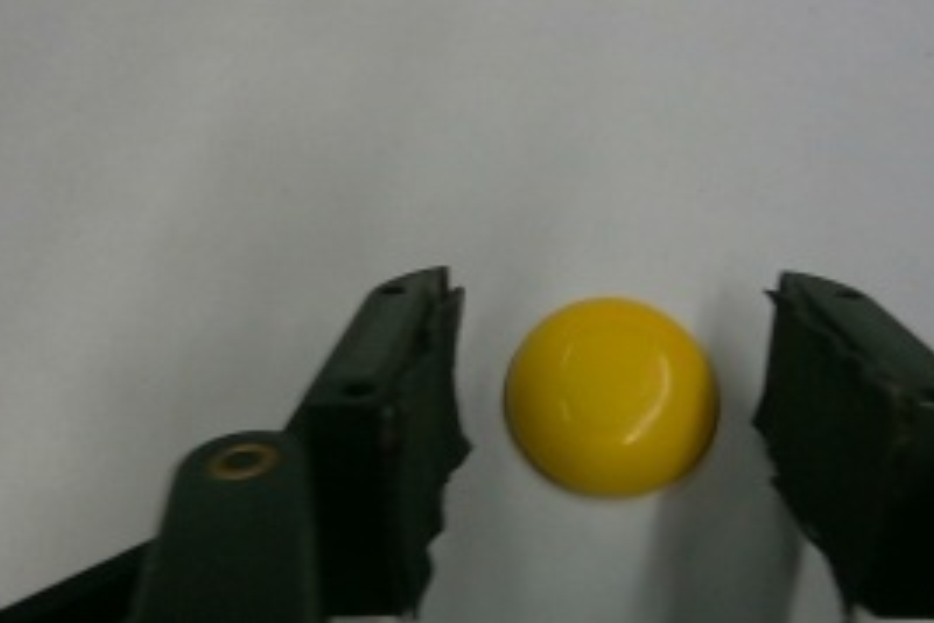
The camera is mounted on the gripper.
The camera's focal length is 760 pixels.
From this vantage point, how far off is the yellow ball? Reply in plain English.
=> Measured from the camera, the yellow ball is 10.5 cm away.
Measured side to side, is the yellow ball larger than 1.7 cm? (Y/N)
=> Y.
